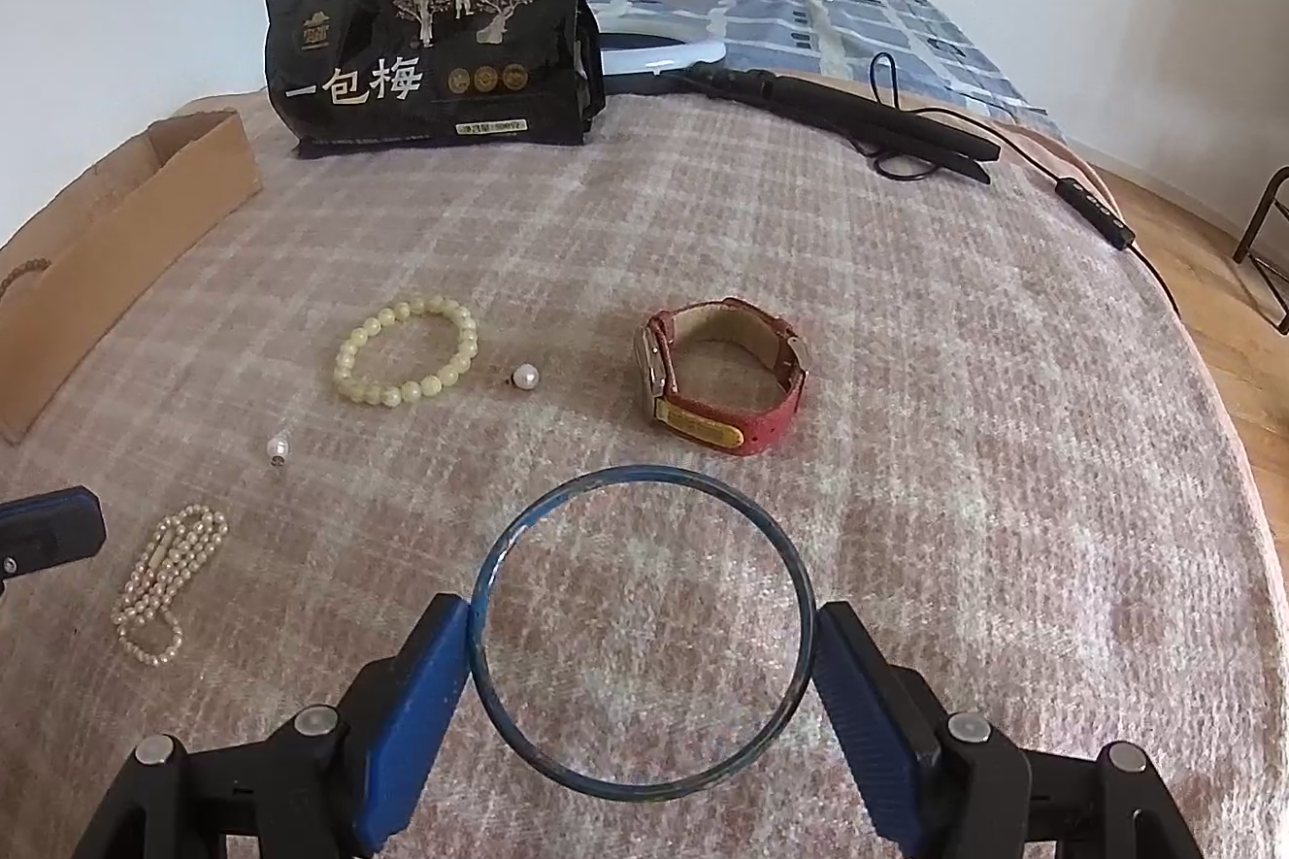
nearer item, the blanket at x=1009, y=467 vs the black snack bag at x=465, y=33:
blanket
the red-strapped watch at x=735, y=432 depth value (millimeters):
176
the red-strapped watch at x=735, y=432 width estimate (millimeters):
56
